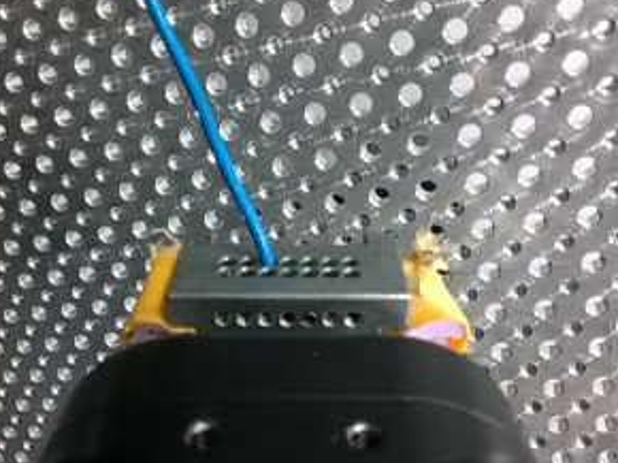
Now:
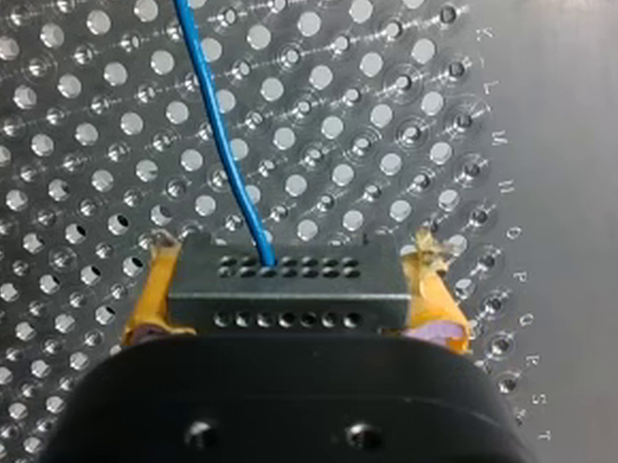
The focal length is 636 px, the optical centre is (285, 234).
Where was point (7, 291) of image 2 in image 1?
[587, 261]
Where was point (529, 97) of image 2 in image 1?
out of view
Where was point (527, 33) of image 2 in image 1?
out of view
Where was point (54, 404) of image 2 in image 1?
[600, 386]
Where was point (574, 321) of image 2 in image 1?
out of view
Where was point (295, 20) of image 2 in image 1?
out of view
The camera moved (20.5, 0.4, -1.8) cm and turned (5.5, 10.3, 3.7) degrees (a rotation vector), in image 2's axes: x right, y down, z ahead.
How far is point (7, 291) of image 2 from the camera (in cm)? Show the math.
In image 1: (587, 261)
Lens distortion: small
Corrected for the turn = (587, 261) rotated by (-5.5, -10.3, -3.7) degrees = (461, 304)
Shift in x = 461 - 7 = 454 px
Pixels from centre = 461 - 285 = 176 px
Depth = (focal length × move right - pixels from centre × move ahead) / shift = (636 × 20.5 - 176 × (-1.8)) / 454 = (13038 - (-316.8)) / 454 = 13354.8 / 454 = 29.4 cm
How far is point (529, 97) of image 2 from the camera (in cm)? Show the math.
In image 1: out of view, so can't triangulate
Estimated depth ≈ 24.8 cm
